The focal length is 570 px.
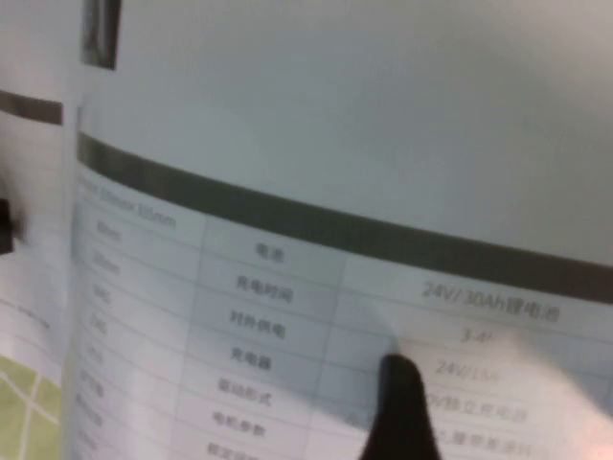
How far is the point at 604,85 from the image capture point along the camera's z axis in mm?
103

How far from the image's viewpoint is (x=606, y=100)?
0.104 metres

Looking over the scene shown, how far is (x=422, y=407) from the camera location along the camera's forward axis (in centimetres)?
9.4

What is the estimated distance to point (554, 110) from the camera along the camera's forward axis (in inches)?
4.19

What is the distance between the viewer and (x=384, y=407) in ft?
0.310

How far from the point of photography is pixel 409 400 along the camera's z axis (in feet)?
0.315
